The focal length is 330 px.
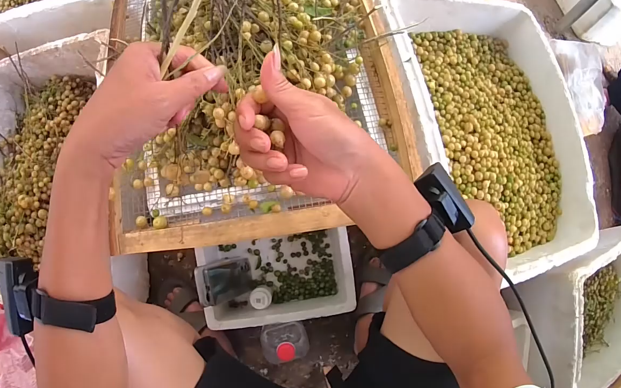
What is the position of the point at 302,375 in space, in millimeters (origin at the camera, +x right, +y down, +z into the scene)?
(-4, 434, 709)

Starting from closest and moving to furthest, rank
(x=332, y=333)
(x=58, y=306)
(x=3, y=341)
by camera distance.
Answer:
(x=58, y=306) < (x=3, y=341) < (x=332, y=333)

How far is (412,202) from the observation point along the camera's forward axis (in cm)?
27.7

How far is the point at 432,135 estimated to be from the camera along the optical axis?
0.520 m

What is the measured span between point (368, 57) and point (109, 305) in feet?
1.662

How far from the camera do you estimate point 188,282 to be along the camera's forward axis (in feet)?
2.312

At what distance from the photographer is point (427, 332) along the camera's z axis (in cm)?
29.3

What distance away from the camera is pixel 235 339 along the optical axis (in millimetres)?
706

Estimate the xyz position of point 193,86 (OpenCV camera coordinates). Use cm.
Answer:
(-8.7, -8.3, 23.2)

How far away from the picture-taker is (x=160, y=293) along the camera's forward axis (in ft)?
2.254

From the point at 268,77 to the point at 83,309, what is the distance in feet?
0.736

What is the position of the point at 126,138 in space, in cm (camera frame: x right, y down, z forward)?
(-12.7, -3.9, 20.2)

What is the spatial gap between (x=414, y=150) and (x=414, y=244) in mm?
231

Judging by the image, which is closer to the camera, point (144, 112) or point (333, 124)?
point (144, 112)

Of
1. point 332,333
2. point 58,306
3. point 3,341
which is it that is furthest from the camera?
point 332,333

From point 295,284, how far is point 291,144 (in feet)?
1.625

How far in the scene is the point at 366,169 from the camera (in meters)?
0.267

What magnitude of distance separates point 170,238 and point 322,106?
29.0 cm

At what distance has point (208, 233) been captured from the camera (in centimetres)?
42.3

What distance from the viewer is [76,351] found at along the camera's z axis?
17.3 centimetres

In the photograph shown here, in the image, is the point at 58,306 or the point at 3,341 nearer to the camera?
the point at 58,306

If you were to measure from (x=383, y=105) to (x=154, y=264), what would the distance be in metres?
0.622
